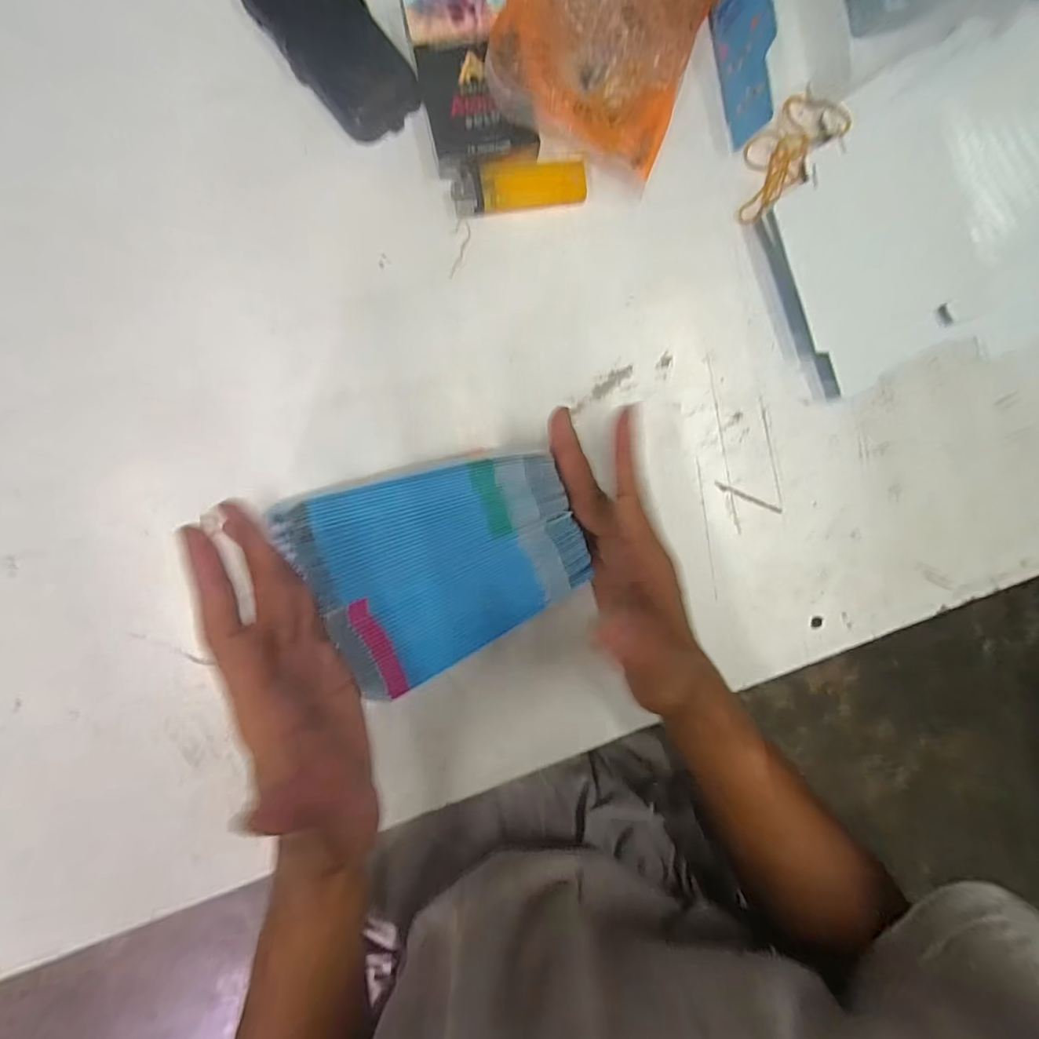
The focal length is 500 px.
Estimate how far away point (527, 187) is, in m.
0.298
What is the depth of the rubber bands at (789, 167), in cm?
31.9
